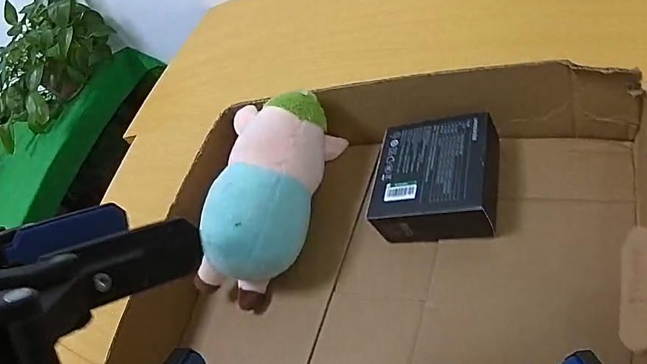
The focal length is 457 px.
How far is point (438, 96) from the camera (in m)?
0.41
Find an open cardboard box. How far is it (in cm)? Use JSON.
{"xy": [642, 230], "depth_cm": 25.9}
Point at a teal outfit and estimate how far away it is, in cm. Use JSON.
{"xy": [260, 208], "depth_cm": 37.3}
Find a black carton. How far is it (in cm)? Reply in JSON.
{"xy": [437, 178], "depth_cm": 37.0}
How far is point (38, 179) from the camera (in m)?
0.92
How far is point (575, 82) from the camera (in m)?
0.35
